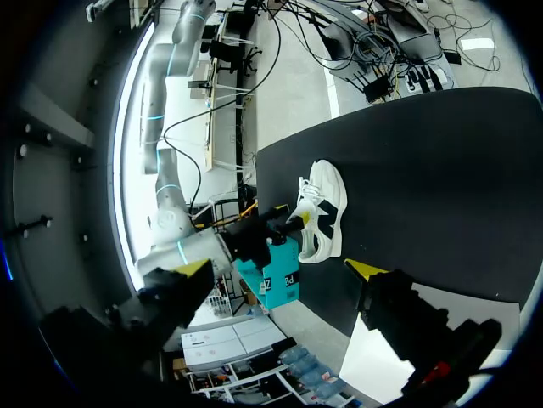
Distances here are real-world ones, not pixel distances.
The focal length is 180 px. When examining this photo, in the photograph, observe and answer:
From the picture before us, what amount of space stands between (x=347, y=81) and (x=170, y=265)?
1.421 meters

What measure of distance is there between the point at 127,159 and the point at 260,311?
382.5 cm

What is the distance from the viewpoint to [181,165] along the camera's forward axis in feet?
9.554

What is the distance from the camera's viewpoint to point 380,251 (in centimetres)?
36.8

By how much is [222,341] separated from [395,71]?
396.7cm

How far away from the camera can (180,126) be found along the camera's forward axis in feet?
9.260

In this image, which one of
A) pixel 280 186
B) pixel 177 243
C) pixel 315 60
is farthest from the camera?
pixel 315 60

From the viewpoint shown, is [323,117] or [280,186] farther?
[323,117]

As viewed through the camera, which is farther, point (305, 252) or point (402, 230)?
point (305, 252)

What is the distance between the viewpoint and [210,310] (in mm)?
3045

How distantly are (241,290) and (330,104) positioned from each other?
148.85 inches

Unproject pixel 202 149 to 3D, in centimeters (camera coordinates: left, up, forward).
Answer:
(138.7, 95.9, 308.7)

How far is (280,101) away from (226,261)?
2.267m

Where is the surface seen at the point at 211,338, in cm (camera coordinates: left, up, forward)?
(114.2, -247.1, 231.8)

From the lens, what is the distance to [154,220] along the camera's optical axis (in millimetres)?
317

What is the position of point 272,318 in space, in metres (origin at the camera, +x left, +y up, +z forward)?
(0.058, -2.339, 2.980)

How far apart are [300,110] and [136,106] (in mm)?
3151

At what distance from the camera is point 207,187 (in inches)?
125.46

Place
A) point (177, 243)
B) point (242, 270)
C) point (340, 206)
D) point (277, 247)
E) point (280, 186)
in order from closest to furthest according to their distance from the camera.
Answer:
point (177, 243) → point (340, 206) → point (277, 247) → point (280, 186) → point (242, 270)

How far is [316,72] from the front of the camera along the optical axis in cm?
143.3

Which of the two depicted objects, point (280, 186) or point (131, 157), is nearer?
point (280, 186)

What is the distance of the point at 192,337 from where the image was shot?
224.1cm

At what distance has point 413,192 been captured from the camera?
11.30 inches
